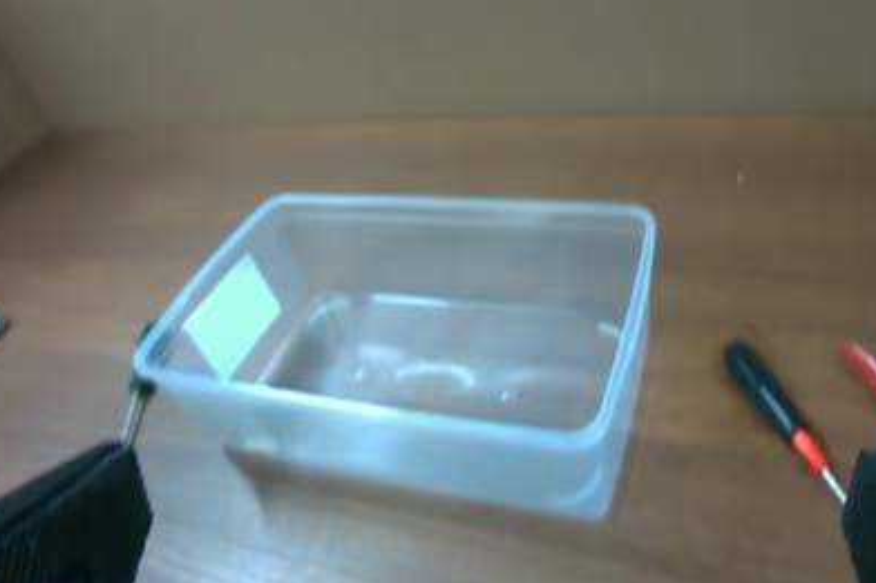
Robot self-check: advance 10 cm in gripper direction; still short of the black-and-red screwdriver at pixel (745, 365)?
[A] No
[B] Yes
B

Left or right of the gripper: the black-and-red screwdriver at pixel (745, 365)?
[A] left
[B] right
B

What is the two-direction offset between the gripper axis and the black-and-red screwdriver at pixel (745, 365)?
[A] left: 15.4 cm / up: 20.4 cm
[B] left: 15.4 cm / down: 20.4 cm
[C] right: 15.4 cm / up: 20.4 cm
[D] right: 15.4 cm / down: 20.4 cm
D

